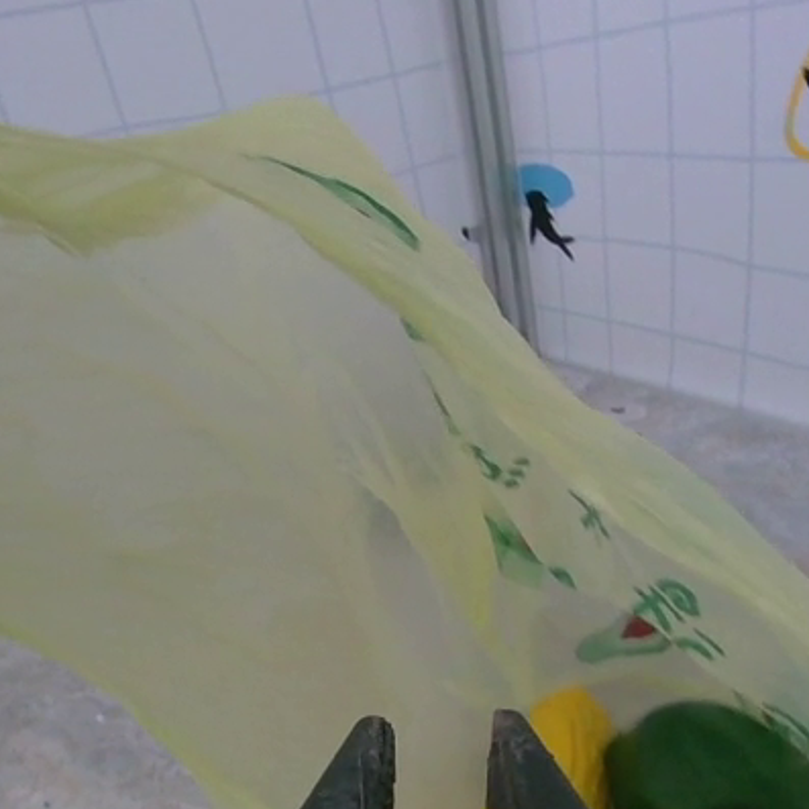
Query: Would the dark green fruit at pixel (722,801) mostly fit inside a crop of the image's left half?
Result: no
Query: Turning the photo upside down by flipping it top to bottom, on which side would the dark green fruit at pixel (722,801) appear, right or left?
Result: right
